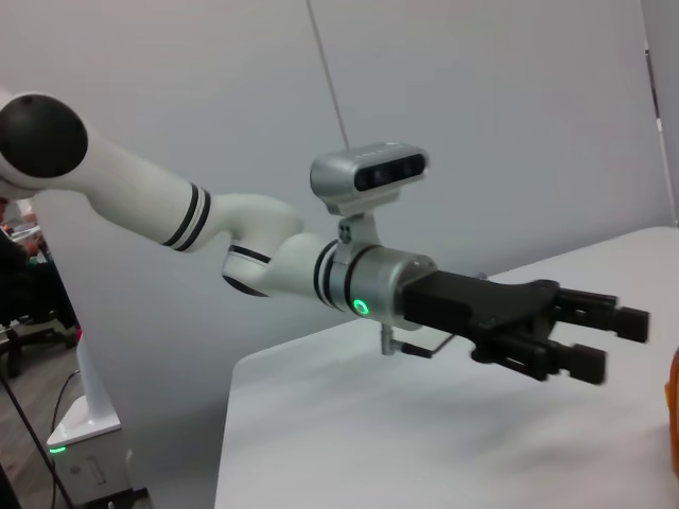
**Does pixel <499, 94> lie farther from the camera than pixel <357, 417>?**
yes

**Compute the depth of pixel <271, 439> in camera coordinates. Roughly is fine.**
60 centimeters

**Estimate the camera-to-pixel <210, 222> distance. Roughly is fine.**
56 centimeters

